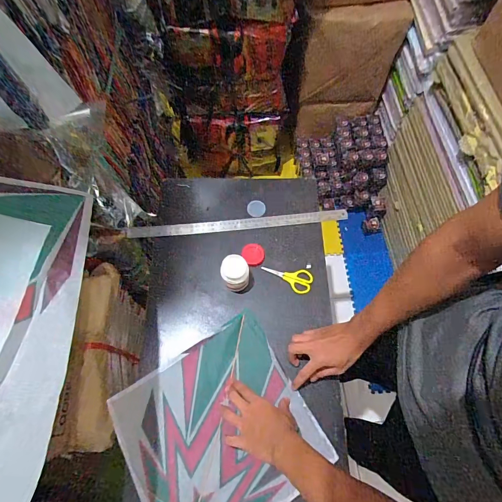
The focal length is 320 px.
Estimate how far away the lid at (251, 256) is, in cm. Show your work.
Opposite edges: (241, 254), (265, 254)
Real span ≈ 5.5 cm
Span in the image = 265 - 241 = 24 px
Distance from the camera = focal length · real span / span in the image = 320 · 5.5 / 24 = 73.3 cm
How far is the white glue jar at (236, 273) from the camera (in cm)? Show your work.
Opposite edges: (234, 254), (234, 292)
Real span ≈ 8.0 cm
Span in the image = 292 - 254 = 38 px
Distance from the camera = focal length · real span / span in the image = 320 · 8.0 / 38 = 67.4 cm
